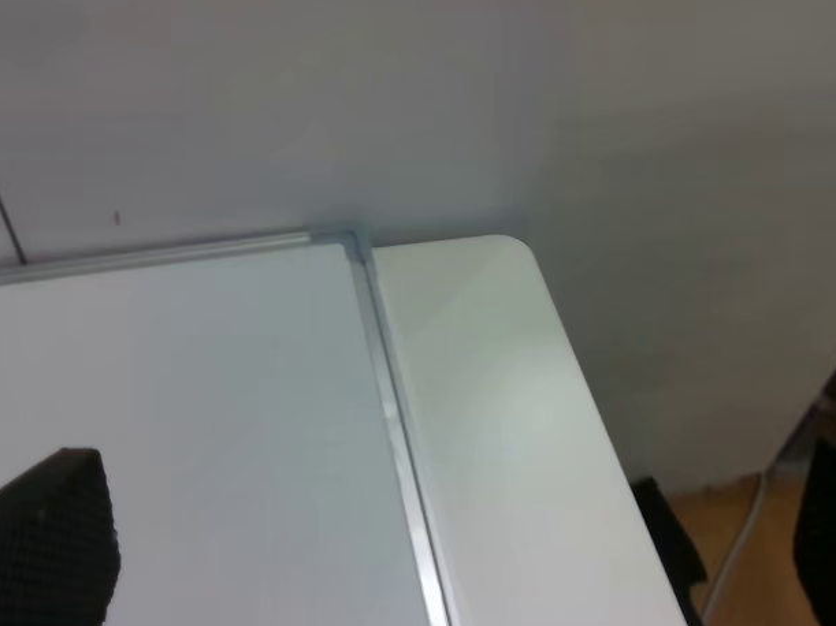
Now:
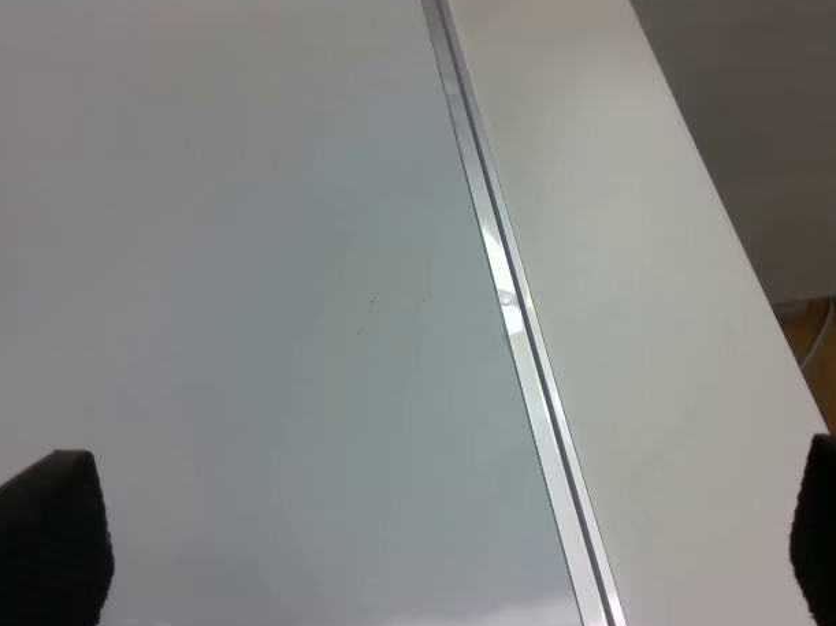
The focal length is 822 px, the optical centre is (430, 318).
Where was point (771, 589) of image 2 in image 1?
out of view
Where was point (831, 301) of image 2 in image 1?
[762, 475]
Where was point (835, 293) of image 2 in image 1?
[765, 467]
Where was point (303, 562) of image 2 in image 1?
out of view
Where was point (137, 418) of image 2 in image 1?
out of view
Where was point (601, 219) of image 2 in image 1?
[536, 556]
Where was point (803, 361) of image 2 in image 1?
[741, 536]
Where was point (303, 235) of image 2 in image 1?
[248, 595]
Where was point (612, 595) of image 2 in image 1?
out of view
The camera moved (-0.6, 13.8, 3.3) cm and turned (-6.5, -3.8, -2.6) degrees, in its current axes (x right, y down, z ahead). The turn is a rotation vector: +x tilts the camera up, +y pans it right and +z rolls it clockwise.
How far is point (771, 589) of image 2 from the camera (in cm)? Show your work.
Same point in image 1: out of view, so can't triangulate
Estimated depth ≈ 32.8 cm
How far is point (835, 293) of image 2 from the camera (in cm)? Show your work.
Same point in image 1: (765, 467)
Lens distortion: small
Without the rotation = (765, 467) rotated by (6.5, 3.8, 2.6) degrees = (820, 392)
Shift in y = 392 - 293 = 99 px
Pixels from centre = 392 - 318 = 74 px
Depth = (focal length * move down - pixels from centre * move ahead) / shift = (822 * 13.8 - 74 * 3.3) / 99 = (11343.6 - 244.2) / 99 = 11099.4 / 99 = 112.1 cm
